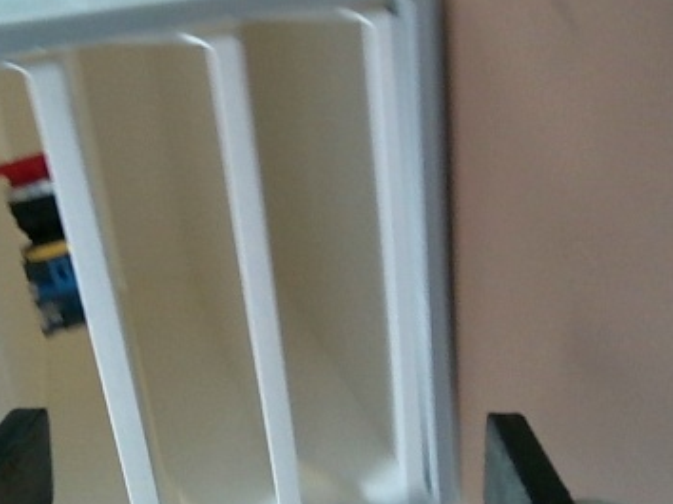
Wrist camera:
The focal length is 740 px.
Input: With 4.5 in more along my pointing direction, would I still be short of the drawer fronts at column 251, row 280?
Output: Yes.
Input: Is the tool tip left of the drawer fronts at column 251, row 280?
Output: No.
